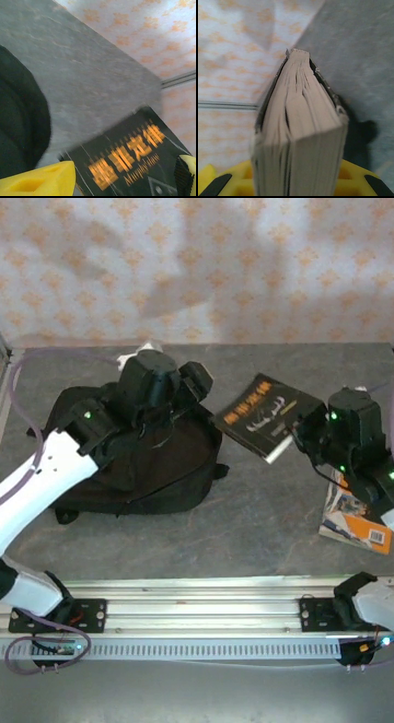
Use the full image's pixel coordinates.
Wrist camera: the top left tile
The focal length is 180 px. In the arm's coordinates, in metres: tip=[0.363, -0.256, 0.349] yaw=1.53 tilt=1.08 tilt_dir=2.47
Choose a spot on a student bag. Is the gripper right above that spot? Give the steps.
Student bag: at (9, 122)
Where the gripper would land: (3, 164)
Error right in the image ≈ 0.002 m
Error up in the image ≈ 0.065 m
Image right, in the arm's axes = (cos(yaw), sin(yaw)) = (cos(1.53), sin(1.53)) = (0.041, 0.999)
Image up, in the arm's axes = (-sin(yaw), cos(yaw)) = (-0.999, 0.041)
Move = error right · image right + error up · image up = 0.002 · (0.041, 0.999) + 0.065 · (-0.999, 0.041) = (-0.065, 0.005) m
Target = tip + move = (0.363, -0.256) + (-0.065, 0.005) = (0.298, -0.251) m
Length of the move = √((-0.065)² + 0.005²) = 0.065 m
Lined up (within 0.02 m)? 0.065 ≥ 0.02, so no
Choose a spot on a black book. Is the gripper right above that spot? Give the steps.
Black book: at (125, 167)
Where the gripper would land: (3, 164)
Error right in the image ≈ 0.099 m
Error up in the image ≈ -0.004 m
Image right, in the arm's axes = (cos(yaw), sin(yaw)) = (cos(1.53), sin(1.53)) = (0.041, 0.999)
Image up, in the arm's axes = (-sin(yaw), cos(yaw)) = (-0.999, 0.041)
Move = error right · image right + error up · image up = 0.099 · (0.041, 0.999) + (-0.004) · (-0.999, 0.041) = (0.008, 0.099) m
Target = tip + move = (0.363, -0.256) + (0.008, 0.099) = (0.371, -0.157) m
Length of the move = √(0.008² + 0.099²) = 0.099 m
Lined up (within 0.02 m)? 0.099 ≥ 0.02, so no
